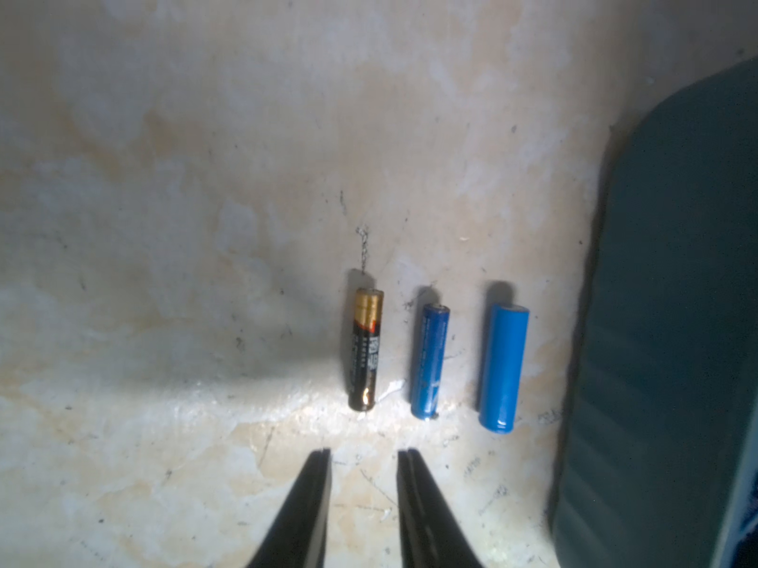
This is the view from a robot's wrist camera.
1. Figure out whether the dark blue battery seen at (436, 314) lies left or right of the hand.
right
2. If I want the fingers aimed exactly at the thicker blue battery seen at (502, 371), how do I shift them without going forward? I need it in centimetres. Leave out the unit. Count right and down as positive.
[5.1, -0.3]
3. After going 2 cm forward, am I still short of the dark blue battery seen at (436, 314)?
Yes.
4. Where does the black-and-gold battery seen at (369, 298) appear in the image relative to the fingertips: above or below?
Above.
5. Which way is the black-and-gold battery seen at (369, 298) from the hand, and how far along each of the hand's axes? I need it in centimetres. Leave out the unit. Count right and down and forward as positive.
[-0.2, -3.3, 3.6]
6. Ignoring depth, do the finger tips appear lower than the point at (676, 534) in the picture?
No.
